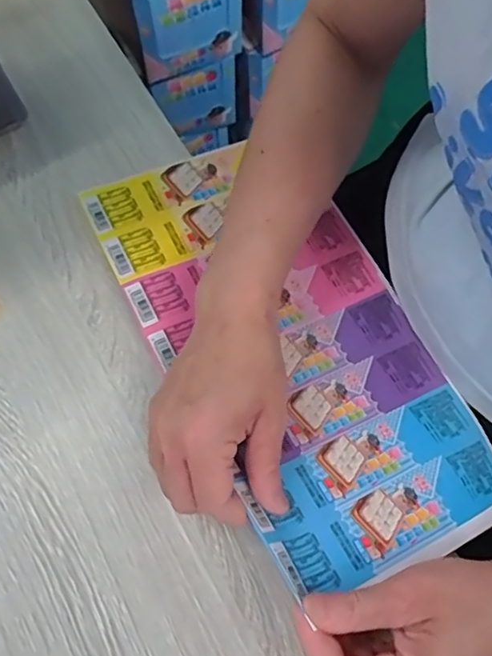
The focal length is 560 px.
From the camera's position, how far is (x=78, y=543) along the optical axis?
344mm

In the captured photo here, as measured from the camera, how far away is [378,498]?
327mm

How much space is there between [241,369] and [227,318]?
3.4cm

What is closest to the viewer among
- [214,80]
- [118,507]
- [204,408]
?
[204,408]

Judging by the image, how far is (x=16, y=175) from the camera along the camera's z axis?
1.474ft

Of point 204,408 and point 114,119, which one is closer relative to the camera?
point 204,408

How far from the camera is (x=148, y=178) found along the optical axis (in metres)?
0.434

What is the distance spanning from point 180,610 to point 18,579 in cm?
9.9

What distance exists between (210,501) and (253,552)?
6.6cm

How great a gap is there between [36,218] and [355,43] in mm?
255

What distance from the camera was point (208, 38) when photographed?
78.6 cm

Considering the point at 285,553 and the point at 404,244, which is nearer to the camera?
the point at 285,553

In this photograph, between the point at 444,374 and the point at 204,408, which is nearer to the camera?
the point at 204,408

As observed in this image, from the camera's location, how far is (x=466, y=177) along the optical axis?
271 mm

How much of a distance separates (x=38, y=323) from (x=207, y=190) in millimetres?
157

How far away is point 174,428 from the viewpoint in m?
0.294

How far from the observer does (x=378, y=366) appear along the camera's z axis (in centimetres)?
37.8

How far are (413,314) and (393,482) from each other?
0.394 feet

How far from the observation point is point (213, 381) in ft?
0.965

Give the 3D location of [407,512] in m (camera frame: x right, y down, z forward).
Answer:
(0.096, 0.110, 0.322)

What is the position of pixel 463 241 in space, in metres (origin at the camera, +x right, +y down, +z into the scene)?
(0.138, -0.054, 0.347)

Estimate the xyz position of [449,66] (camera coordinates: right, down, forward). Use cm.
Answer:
(9.1, -11.7, 25.1)

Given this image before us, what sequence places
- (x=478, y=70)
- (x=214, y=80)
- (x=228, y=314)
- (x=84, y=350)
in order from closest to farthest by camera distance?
1. (x=478, y=70)
2. (x=228, y=314)
3. (x=84, y=350)
4. (x=214, y=80)
